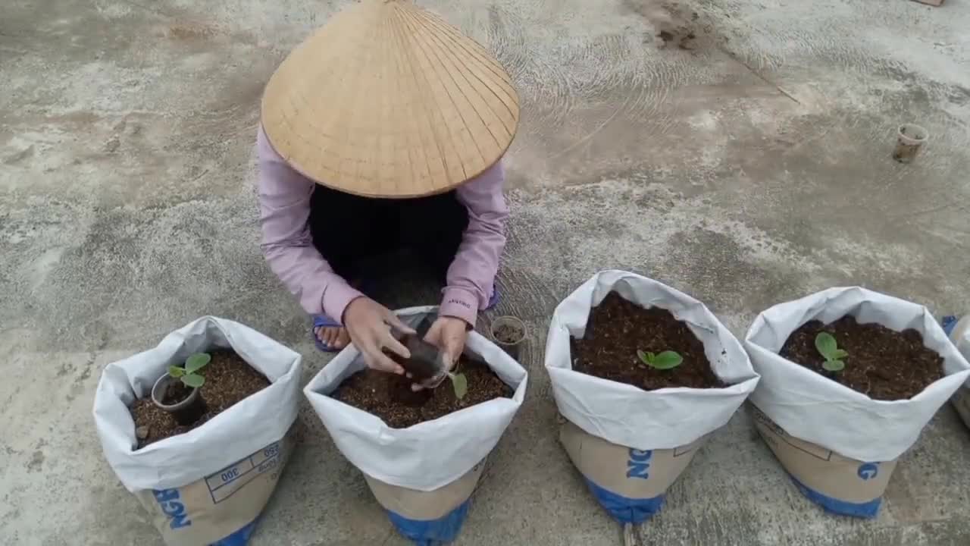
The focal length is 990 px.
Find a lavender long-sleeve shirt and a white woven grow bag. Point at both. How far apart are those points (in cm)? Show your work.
Lavender long-sleeve shirt: at (336, 289), depth ≈ 167.9 cm
White woven grow bag: at (633, 415), depth ≈ 158.5 cm
Gap across the image ≈ 52.8 cm
Depth gap = 167.9 − 158.5 = 9.4 cm
Total distance = √(gap across the image² + depth gap²) = √(52.8² + 9.4²) = 53.6 cm
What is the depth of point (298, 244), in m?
1.743
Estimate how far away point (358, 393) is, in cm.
168.9
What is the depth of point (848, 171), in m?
2.471
